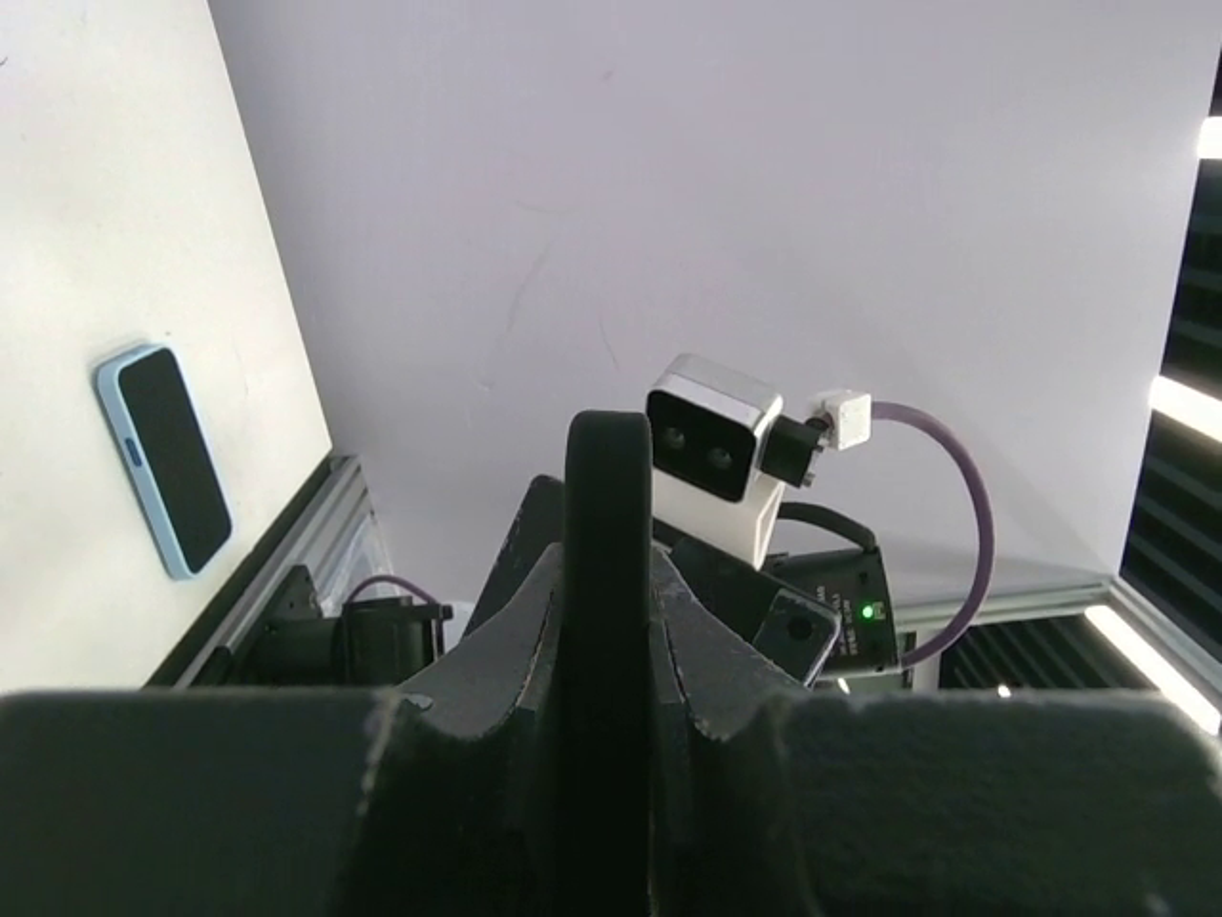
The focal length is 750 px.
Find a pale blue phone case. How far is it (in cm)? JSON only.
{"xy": [165, 461], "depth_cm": 48.0}
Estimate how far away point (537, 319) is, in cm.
79.6
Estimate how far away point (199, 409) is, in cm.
54.9
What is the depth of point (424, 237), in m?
0.757
